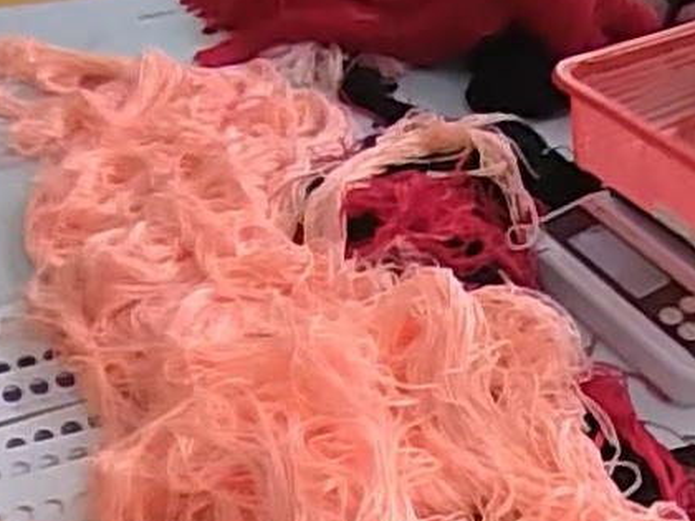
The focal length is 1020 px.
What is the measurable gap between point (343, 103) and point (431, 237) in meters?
0.231

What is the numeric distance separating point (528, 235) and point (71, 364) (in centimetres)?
27.4

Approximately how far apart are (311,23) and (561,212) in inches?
12.08

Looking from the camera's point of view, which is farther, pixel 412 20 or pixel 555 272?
pixel 412 20

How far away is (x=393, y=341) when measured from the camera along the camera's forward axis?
0.483 metres

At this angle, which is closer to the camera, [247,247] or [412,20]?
[247,247]

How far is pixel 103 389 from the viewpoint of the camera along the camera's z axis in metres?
0.515

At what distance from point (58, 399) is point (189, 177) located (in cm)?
17.4

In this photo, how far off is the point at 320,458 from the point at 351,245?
0.161 m

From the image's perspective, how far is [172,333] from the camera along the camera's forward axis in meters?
0.504

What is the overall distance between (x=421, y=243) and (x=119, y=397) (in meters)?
0.181

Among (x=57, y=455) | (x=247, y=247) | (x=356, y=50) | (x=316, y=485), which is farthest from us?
(x=356, y=50)

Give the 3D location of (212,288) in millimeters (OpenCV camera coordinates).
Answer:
(-70, 15, 531)

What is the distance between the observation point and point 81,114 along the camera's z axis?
2.378 feet

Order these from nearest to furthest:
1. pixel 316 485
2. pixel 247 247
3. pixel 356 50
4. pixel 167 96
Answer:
1. pixel 316 485
2. pixel 247 247
3. pixel 167 96
4. pixel 356 50

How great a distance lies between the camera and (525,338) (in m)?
0.502

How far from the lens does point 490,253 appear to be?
0.569m

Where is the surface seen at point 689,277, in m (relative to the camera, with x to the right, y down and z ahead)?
(0.194, 0.010, 0.575)

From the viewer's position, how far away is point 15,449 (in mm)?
493

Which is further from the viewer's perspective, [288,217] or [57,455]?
[288,217]

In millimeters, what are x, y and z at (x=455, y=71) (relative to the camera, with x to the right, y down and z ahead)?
(87, -151, 826)

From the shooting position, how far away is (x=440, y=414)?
0.468 m

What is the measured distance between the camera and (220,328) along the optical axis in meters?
0.522
